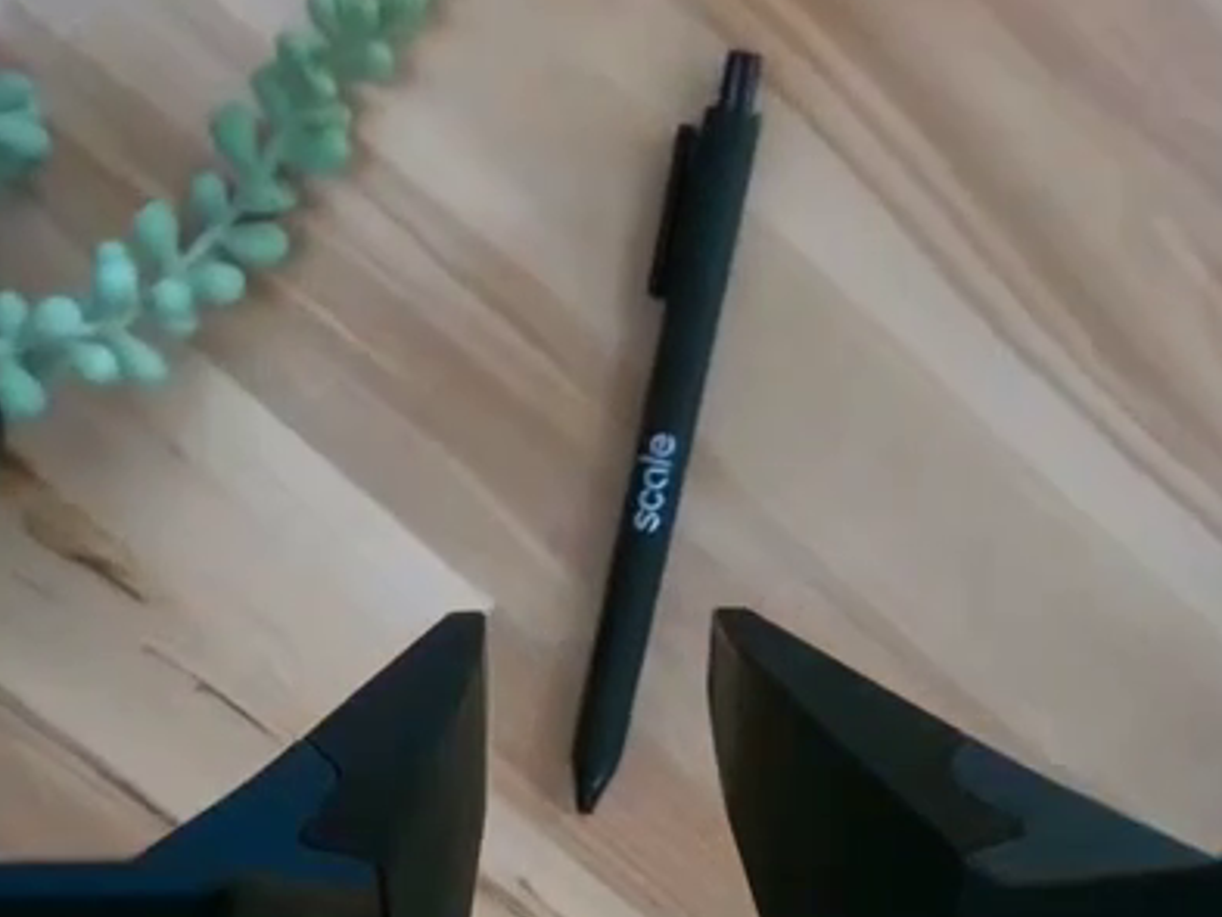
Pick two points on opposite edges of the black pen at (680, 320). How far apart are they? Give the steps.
Physical size ~ 14.6 cm
Edges: (582, 812), (734, 50)
Apparent size = sqrt((734 - 582)**2 + (812 - 50)**2) = 777 px
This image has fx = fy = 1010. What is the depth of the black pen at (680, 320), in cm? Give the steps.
Distance from the camera = focal length * physical size / apparent size = 1010 * 14.6 / 777 = 19.0 cm
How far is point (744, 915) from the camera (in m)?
0.216
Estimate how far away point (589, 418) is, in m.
0.191
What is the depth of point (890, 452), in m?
0.189
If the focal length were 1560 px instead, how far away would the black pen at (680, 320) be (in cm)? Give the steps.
Distance from the camera = focal length * physical size / apparent size = 1560 * 14.6 / 777 = 29.3 cm
